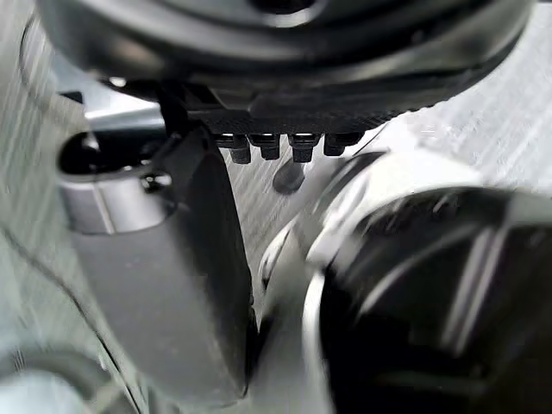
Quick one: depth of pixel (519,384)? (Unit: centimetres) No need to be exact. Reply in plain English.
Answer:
Looking through the camera, pixel (519,384) is about 11 centimetres away.
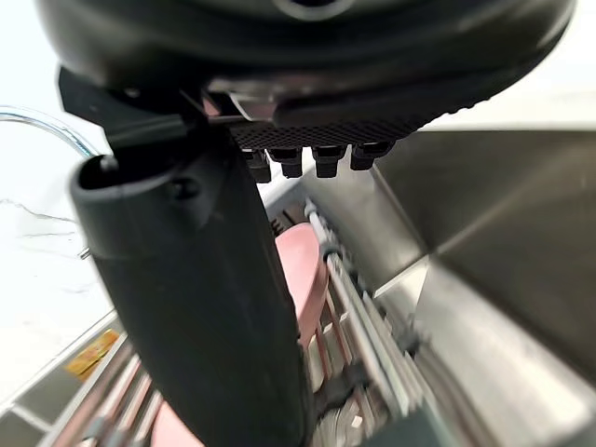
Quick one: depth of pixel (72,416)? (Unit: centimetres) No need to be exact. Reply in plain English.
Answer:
Looking through the camera, pixel (72,416) is about 19 centimetres away.
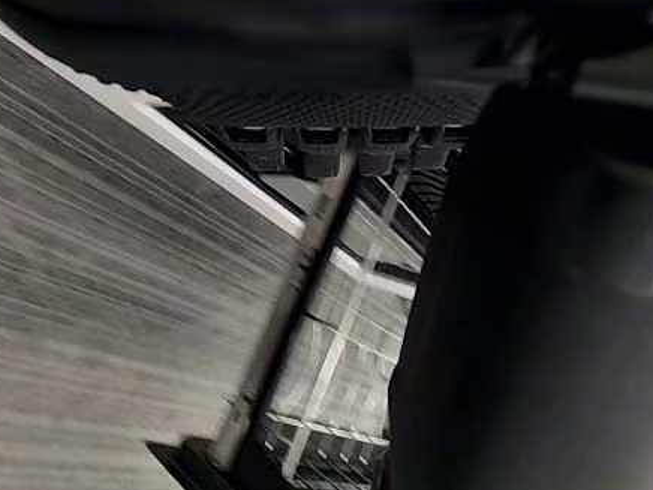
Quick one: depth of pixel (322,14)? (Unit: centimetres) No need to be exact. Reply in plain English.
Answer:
Looking through the camera, pixel (322,14) is about 5 centimetres away.
